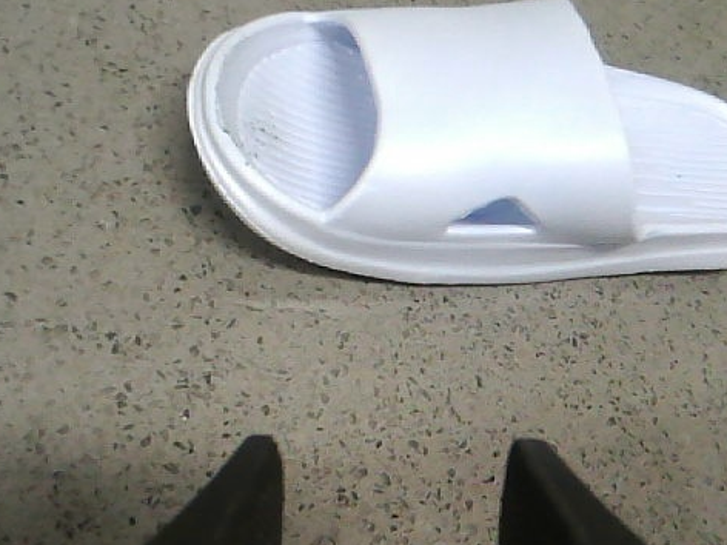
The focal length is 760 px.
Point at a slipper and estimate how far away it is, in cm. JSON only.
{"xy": [421, 145], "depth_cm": 21.3}
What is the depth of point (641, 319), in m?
0.278
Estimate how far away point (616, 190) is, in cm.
22.7
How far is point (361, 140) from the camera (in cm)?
22.6
